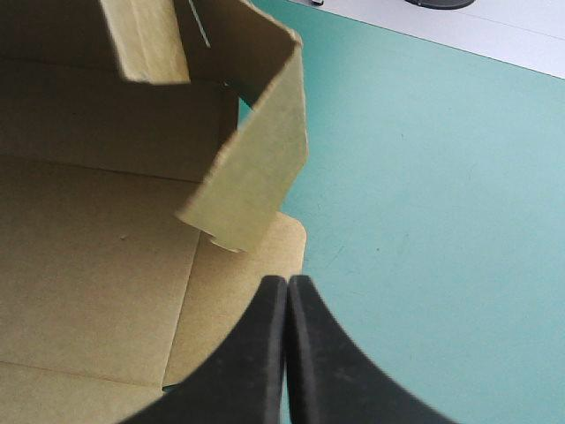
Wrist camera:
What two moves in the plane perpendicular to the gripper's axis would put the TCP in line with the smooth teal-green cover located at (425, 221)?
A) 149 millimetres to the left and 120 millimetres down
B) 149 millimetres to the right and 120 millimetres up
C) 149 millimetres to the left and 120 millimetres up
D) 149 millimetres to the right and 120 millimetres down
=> D)
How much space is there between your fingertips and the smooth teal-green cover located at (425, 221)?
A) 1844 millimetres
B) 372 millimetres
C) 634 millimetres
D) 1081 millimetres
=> B)
